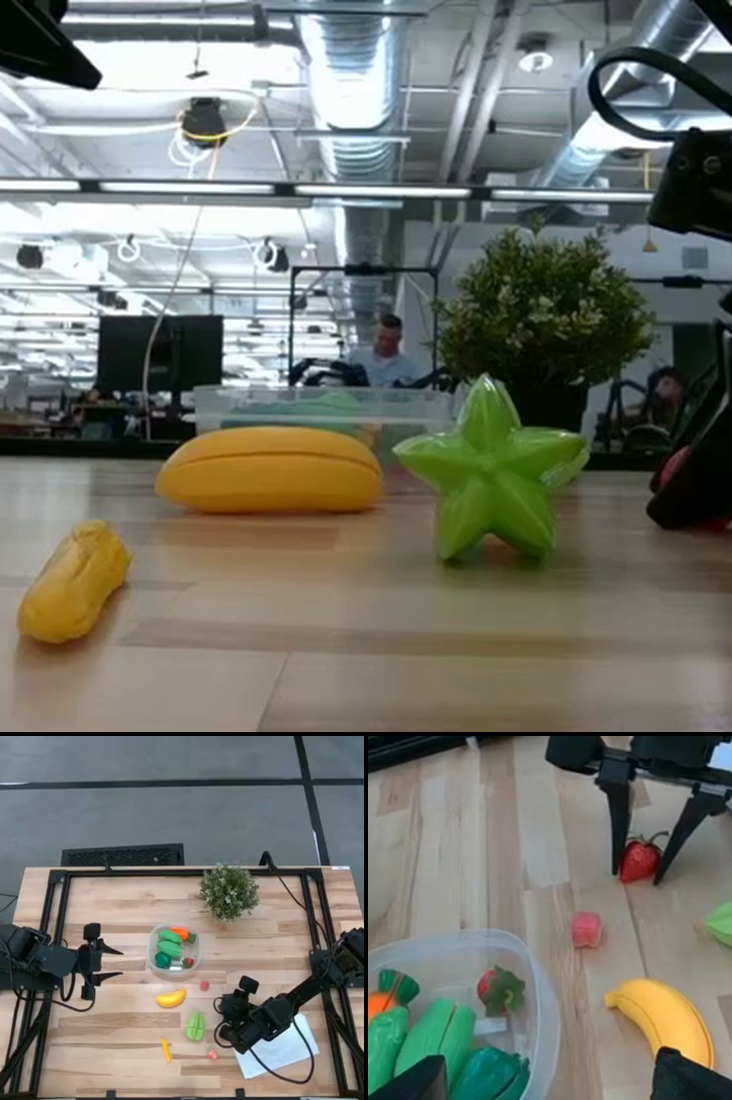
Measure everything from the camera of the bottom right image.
In this image, is the small strawberry seen at x=498, y=986 narrower than 1 centimetre?
Answer: no
Work out how far the small strawberry seen at x=498, y=986 is from the camera's viewpoint. Report lengths in cm.
Answer: Roughly 35.9 centimetres from the viewpoint.
How much is the distance from the small strawberry seen at x=498, y=986 to the carrot seen at x=368, y=1011, in cm?
Answer: Somewhere around 9.7 centimetres.
